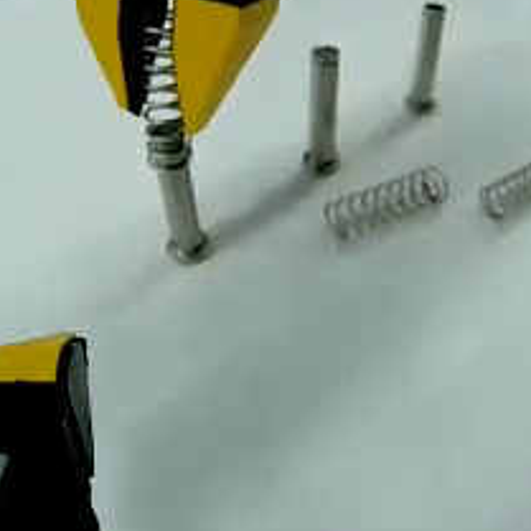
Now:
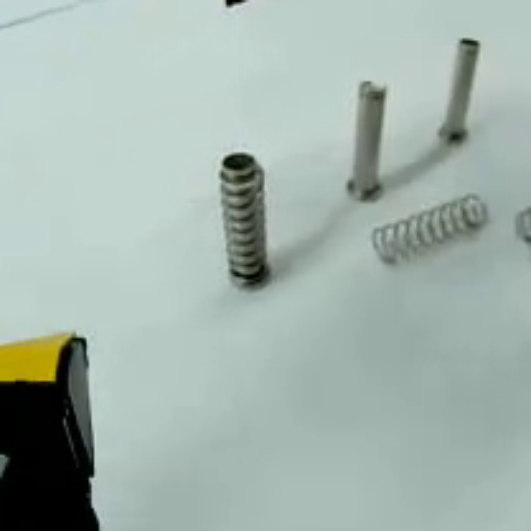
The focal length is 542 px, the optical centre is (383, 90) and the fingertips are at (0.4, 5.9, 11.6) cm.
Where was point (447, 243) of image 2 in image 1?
[406, 217]
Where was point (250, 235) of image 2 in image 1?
[187, 207]
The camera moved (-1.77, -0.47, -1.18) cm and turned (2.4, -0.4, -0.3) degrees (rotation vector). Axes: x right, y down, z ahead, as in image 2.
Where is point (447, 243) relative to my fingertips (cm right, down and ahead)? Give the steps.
In image 1: (406, 217)
Lens distortion: small
Corrected for the turn = (406, 217) rotated by (-2.4, 0.4, 0.3) degrees = (409, 241)
Disparity in x = 409 - 447 = -38 px
Pixels from centre = 409 - 383 = 26 px
Depth = (focal length · move right - pixels from centre · move ahead) / disparity = (542 · (-1.77) - 26 · (-1.18)) / (-38) = (-959.34 - (-30.68)) / (-38) = -928.66 / (-38) = 24.4 cm
Right of the camera ≈ 3.0 cm
Down from the camera ≈ 7.1 cm
Offset = (right, down, depth) - fingertips = (3.0, 7.1, 24.4) - (0.4, 5.9, 11.6) = (2.6, 1.2, 12.8) cm
Would the fingertips close on that exact spot? no
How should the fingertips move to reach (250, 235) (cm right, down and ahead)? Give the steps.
In image 1: (187, 207)
Lens distortion: too large to triangulate
Depth ≈ 19.0 cm
Right of the camera ≈ -4.9 cm
Down from the camera ≈ 5.3 cm
Offset = (right, down, depth) - fingertips = (-4.9, 5.3, 19.0) - (0.4, 5.9, 11.6) = (-5.3, -0.6, 7.4) cm
Would the fingertips close on that exact spot? no
